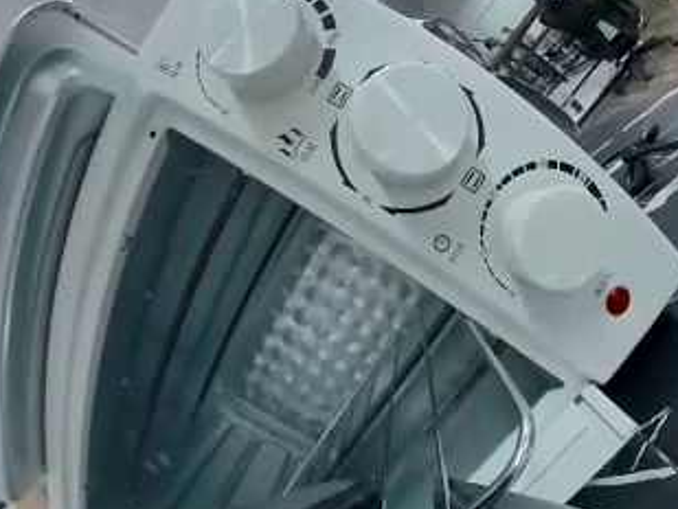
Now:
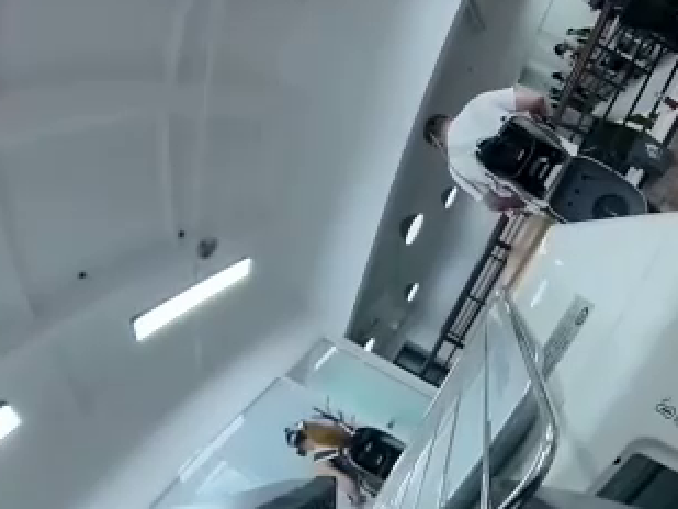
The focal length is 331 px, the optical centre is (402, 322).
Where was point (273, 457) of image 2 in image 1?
hidden
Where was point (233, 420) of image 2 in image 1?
hidden
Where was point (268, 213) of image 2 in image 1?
hidden
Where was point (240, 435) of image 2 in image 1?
hidden
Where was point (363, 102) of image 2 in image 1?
hidden
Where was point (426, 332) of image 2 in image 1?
hidden
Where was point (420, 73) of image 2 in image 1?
hidden
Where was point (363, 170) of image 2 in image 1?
hidden
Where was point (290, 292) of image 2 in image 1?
hidden
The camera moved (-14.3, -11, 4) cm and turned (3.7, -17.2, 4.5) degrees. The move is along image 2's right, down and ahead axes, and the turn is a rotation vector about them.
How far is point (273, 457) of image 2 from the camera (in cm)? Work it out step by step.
Match in image 1: hidden, so can't triangulate
Depth ~ 286.5 cm
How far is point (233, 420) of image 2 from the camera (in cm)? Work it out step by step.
Match in image 1: hidden, so can't triangulate
Depth ~ 303.9 cm
